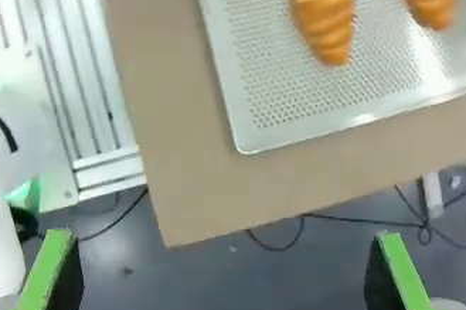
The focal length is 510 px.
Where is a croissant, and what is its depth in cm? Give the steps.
Location: (322, 3)
Opposite edges: (291, 7), (353, 7)
Span in pixels = 353 - 291 = 62 px
Actual span ~ 7.4 cm
Depth = focal length * actual span / span in pixels = 510 * 7.4 / 62 = 60.9 cm
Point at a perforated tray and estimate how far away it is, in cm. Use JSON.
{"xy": [285, 96], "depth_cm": 62.2}
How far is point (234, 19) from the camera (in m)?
0.61
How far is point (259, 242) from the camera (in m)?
1.57
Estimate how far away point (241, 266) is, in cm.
156.2
